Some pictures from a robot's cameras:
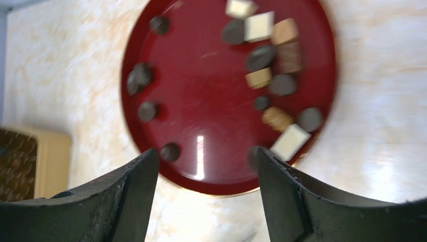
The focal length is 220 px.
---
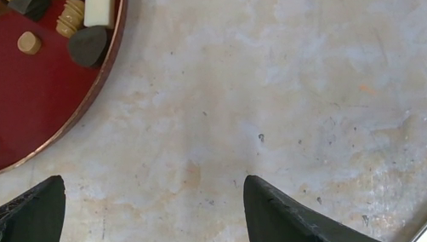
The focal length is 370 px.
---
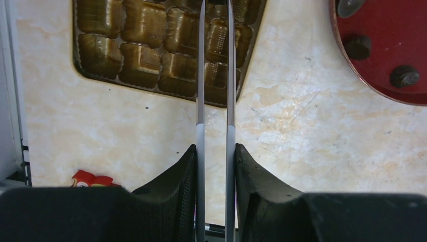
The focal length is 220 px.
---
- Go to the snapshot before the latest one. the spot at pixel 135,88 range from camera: 28.7 centimeters
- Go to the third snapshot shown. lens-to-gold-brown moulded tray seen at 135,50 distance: 24.8 centimeters
